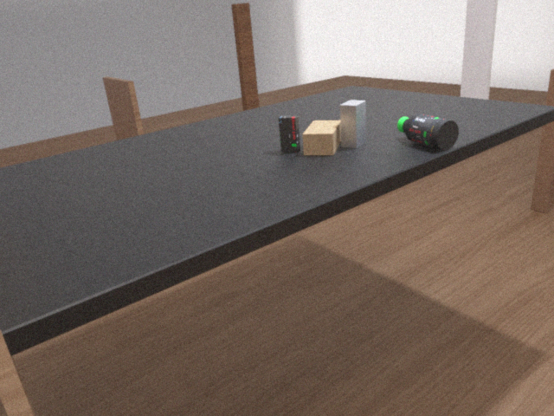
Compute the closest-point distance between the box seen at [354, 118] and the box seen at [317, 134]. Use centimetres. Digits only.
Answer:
0.7
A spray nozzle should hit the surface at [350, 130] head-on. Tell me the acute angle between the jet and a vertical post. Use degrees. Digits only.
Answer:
90
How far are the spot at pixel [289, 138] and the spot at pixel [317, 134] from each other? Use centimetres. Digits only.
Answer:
6.3
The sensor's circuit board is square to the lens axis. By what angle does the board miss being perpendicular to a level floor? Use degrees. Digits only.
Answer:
23
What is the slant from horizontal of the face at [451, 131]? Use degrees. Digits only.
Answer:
90
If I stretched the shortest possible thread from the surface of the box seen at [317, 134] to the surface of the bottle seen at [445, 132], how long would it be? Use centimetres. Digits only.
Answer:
11.0
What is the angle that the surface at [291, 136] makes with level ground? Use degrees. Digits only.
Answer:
90
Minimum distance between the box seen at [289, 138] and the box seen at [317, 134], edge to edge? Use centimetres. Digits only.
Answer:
1.3
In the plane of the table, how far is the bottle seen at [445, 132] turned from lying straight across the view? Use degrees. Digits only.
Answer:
62
